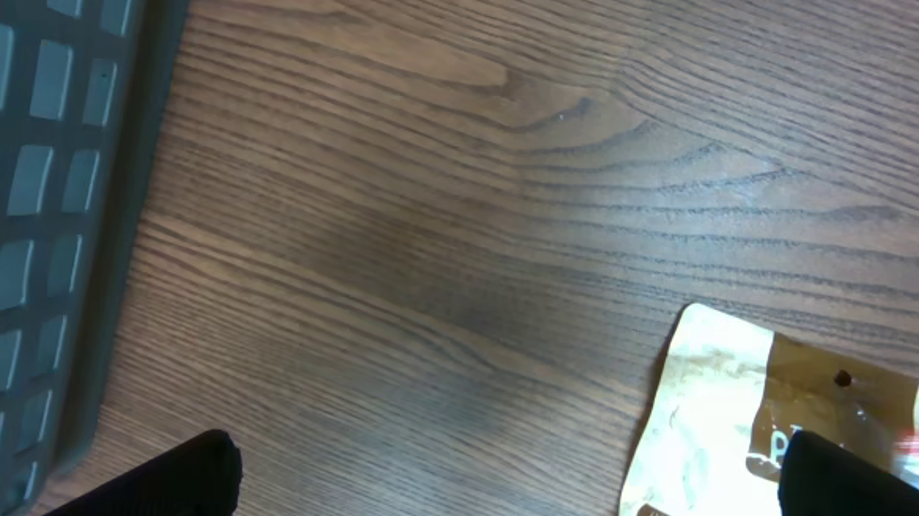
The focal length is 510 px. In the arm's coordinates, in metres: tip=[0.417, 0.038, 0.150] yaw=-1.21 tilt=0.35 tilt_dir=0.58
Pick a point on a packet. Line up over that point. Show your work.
Packet: pixel (754, 387)
Where the gripper would land: (527, 313)
Offset right in the image ≈ 0.110 m
Offset up in the image ≈ -0.034 m
Image right, in the arm's axes = (cos(yaw), sin(yaw)) = (cos(-1.21), sin(-1.21)) = (0.353, -0.936)
Image up, in the arm's axes = (-sin(yaw), cos(yaw)) = (0.936, 0.353)
Move = offset right × image right + offset up × image up = 0.110 × (0.353, -0.936) + (-0.034) × (0.936, 0.353) = (0.007, -0.115) m
Target = tip + move = (0.417, 0.038) + (0.007, -0.115) = (0.424, -0.077) m
Distance to move = √(0.007² + (-0.115)²) = 0.115 m
Already lined up (within 0.02 m)? 0.115 ≥ 0.02, so no
